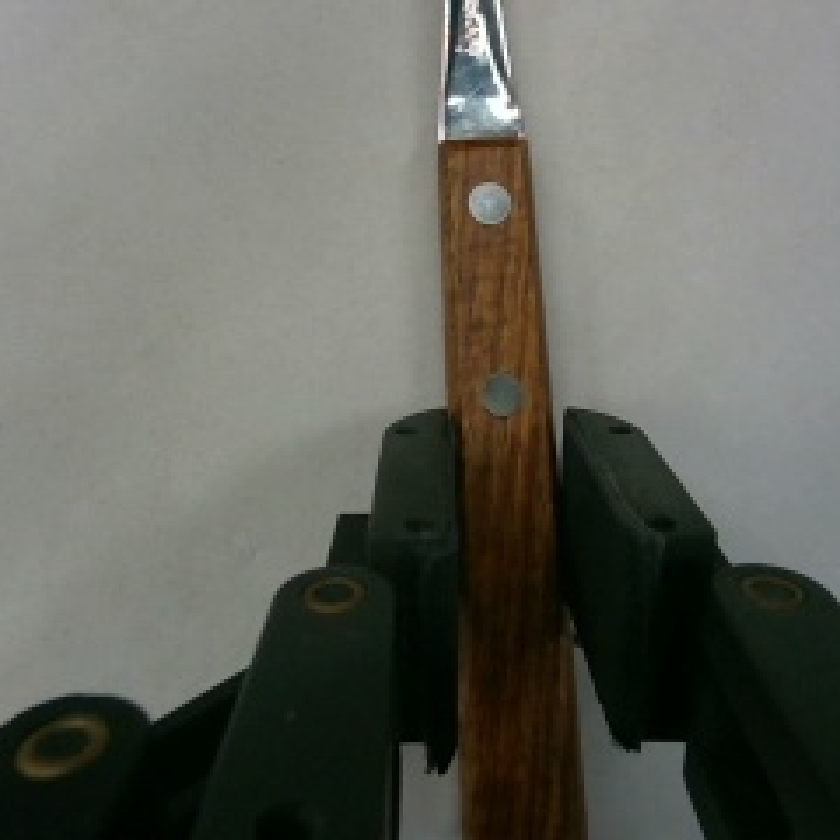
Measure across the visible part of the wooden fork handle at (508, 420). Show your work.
Real size ~ 1.1 cm
Edge pixels: (456, 424), (550, 417)
Apparent size = sqrt((550 - 456)**2 + (424 - 417)**2) = 94 px
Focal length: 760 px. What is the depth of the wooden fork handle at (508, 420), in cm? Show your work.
Distance = focal length * real size / apparent size = 760 * 1.1 / 94 = 8.9 cm
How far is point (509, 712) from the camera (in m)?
0.084
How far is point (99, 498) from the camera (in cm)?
11.0
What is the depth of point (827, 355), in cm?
11.6
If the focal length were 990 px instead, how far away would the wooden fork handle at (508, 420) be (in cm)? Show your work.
Distance = focal length * real size / apparent size = 990 * 1.1 / 94 = 11.6 cm
